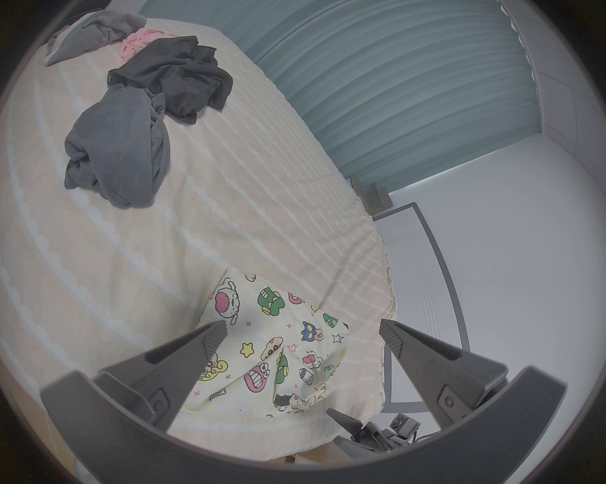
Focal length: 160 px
By my estimate, the spot at pixel (328, 264) is 520 millimetres from the camera.
Seen from the camera, of the spot at pixel (393, 266) and the spot at pixel (280, 126) the further one is the spot at pixel (393, 266).
The distance from the spot at pixel (311, 104) to the spot at pixel (382, 172) is 925 millimetres.
In camera coordinates, the spot at pixel (333, 101) has a depth of 1032 millimetres.
Between the spot at pixel (311, 104) and the spot at pixel (382, 172), the greater distance from the camera belongs to the spot at pixel (382, 172).
Looking through the camera, the spot at pixel (401, 348) is about 67 millimetres away.
